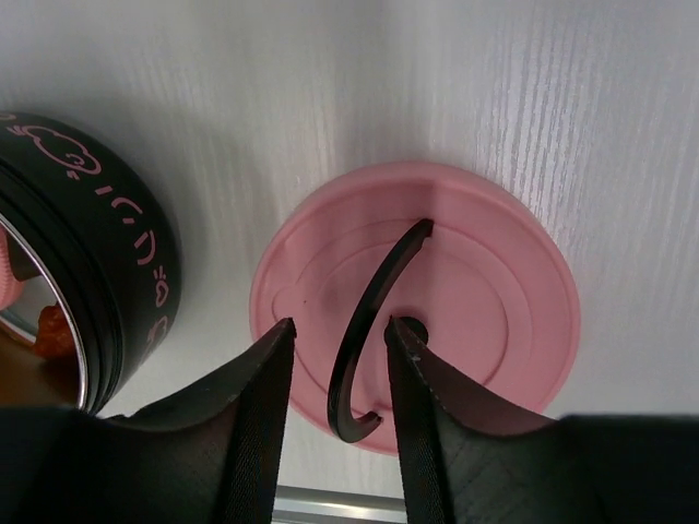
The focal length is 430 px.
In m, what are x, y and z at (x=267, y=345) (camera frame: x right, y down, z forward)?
(-0.021, 0.021, 0.112)

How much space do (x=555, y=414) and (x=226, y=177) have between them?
6.69 inches

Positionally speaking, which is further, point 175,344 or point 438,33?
point 175,344

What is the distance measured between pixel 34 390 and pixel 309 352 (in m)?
0.120

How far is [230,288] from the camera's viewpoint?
0.605ft

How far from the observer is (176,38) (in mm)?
147

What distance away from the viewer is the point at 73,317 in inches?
4.74

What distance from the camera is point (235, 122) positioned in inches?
6.12

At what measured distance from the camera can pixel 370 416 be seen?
175 millimetres

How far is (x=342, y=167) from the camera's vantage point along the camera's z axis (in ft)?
0.513

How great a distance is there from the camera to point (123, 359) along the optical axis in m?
0.146

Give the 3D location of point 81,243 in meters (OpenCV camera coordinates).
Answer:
(-0.081, -0.007, 0.128)

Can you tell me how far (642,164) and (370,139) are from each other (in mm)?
91

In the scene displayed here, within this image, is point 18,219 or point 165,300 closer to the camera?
point 18,219

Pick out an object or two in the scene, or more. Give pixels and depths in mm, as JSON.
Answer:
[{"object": "pink lid", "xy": [481, 284], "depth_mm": 149}]

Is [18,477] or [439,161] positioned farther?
[439,161]

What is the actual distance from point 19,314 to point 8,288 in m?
0.067

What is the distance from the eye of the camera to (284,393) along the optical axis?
11.8 cm
